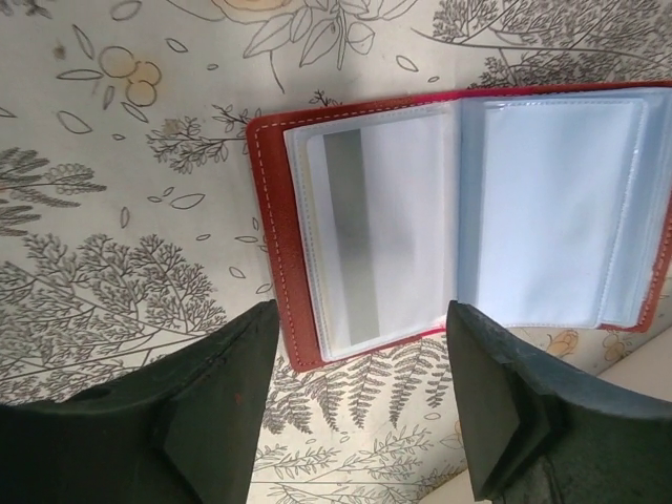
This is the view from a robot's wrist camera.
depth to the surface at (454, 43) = 15.1 cm
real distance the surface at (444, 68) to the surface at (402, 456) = 19.1 cm
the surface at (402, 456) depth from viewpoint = 23.6 cm
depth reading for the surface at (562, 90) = 15.3 cm
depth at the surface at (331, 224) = 15.9 cm
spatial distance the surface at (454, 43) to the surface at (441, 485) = 23.2 cm
